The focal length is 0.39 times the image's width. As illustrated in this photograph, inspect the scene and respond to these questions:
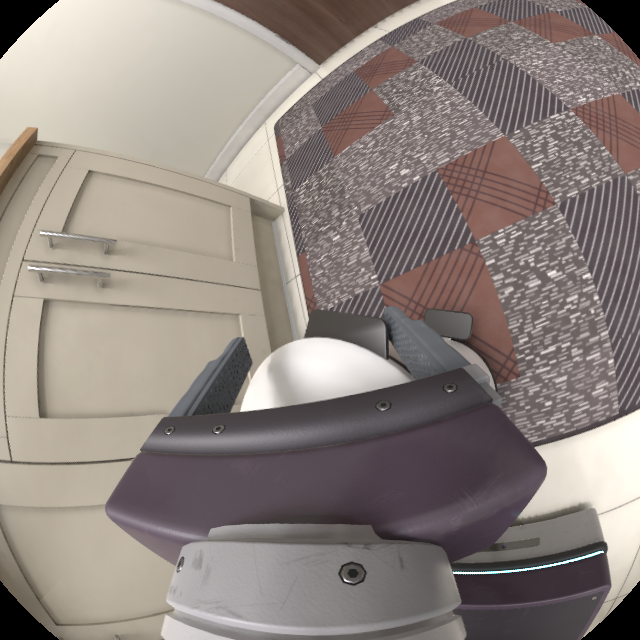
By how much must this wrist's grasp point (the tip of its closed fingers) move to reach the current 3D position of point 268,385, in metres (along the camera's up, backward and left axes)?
(-0.042, -0.016, 0.040)

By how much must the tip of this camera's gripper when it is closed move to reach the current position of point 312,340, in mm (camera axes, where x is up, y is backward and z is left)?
(-3, -9, 2)

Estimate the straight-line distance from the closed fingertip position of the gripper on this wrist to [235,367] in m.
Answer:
0.063

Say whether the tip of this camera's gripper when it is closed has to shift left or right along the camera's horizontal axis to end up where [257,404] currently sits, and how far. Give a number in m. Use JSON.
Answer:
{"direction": "left", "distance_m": 0.052}

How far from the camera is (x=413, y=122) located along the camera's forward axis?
0.487 meters

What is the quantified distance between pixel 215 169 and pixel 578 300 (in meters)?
1.746

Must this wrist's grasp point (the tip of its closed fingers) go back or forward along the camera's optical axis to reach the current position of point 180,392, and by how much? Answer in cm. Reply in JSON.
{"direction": "forward", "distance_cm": 21.0}

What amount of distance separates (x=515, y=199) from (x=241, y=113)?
133.3cm

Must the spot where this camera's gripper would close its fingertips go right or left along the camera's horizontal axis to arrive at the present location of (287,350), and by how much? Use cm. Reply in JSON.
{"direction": "left", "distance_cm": 2.4}

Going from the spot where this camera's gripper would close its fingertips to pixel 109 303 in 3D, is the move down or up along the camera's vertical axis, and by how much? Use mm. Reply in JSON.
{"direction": "up", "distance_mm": 43}

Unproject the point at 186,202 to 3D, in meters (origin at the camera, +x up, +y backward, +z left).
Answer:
(0.309, -0.539, 0.351)

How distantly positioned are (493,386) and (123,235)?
0.764 m

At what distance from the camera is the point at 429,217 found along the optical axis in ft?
1.561

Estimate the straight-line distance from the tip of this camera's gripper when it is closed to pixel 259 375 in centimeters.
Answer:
7.3

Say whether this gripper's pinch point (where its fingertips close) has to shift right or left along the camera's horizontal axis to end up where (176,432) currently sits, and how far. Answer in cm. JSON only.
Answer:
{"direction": "left", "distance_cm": 4.5}

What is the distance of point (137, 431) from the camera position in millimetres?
304

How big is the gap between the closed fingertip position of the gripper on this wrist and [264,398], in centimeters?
7.1

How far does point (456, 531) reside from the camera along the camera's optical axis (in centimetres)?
3.0

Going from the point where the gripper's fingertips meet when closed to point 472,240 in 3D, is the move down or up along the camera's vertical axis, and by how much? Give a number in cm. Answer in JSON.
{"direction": "up", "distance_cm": 17.0}

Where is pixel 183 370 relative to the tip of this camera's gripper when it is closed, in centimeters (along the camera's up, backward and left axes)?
(-8.3, -23.0, 25.5)
